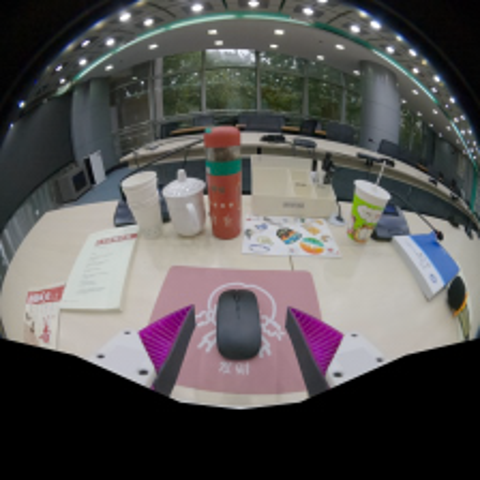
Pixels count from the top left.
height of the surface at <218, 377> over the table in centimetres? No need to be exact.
0 centimetres.
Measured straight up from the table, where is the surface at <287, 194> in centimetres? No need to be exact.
5 centimetres.
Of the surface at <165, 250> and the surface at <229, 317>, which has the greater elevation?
The surface at <229, 317>.
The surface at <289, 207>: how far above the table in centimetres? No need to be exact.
3 centimetres.
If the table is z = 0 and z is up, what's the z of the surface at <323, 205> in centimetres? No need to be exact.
4 centimetres.
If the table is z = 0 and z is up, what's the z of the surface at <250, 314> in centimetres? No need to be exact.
3 centimetres.
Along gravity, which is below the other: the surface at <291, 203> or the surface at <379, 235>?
The surface at <379, 235>.
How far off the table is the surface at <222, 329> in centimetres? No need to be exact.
3 centimetres.
